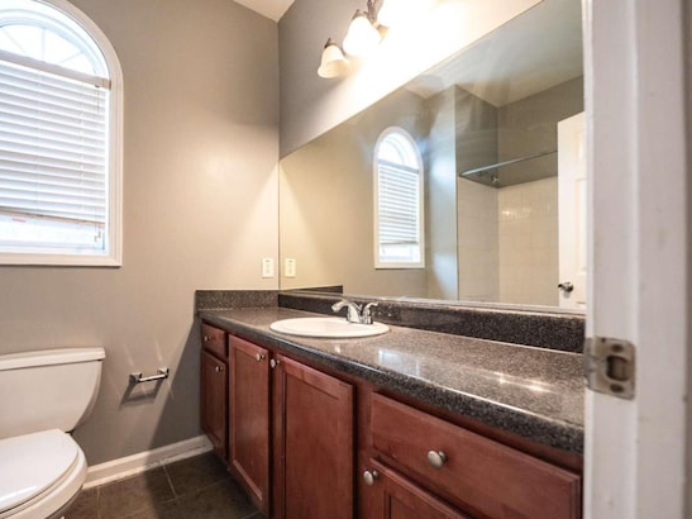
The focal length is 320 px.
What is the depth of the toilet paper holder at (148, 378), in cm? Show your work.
Opposite edges: (129, 380), (170, 372)
Real size ≈ 22.0 cm
Size in pixels = √((170 − 129)² + (380 − 372)²) = 42 px
Depth = focal length × real size / size in pixels = 320 × 22.0 / 42 = 167.6 cm
